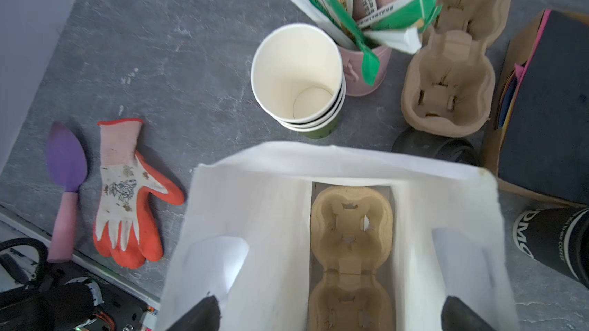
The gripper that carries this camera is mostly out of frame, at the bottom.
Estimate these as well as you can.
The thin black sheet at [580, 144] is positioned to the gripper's right.
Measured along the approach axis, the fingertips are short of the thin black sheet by 20.8 cm.
